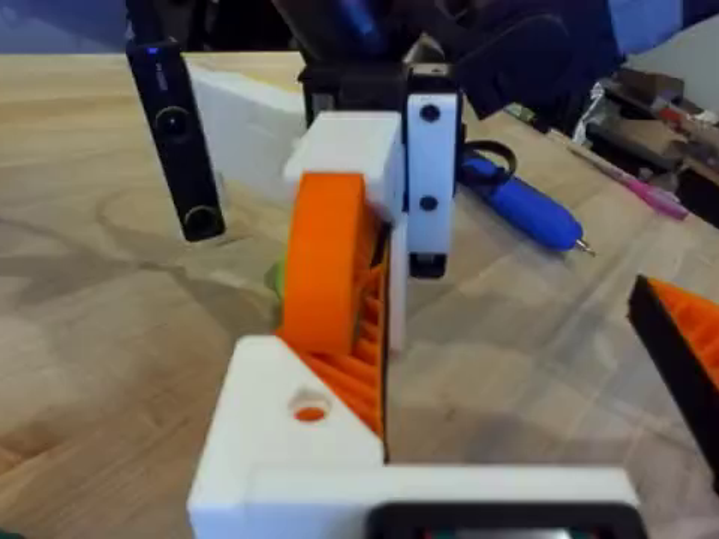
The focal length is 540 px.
Prompt: What depth would a depth sensor at the camera report for point (703, 475)?
A) 102.8 cm B) 64.0 cm C) 39.8 cm
Response: C

Prompt: How much deeper does point (44, 213) sit in the image than point (93, 430)?
A) 10.7 cm B) 5.6 cm
Response: A

Prompt: Work out how far point (128, 210) is from point (231, 337).
A) 27.0 cm B) 14.2 cm C) 51.4 cm D) 7.5 cm
Response: B

Prompt: Camera-to-point (128, 210) range?
A) 5.0 cm B) 41.7 cm C) 10.2 cm D) 20.6 cm
Response: B

Prompt: What distance separates point (231, 337) from the camera?
A) 35.4 cm B) 20.2 cm C) 11.5 cm D) 62.2 cm
Response: A

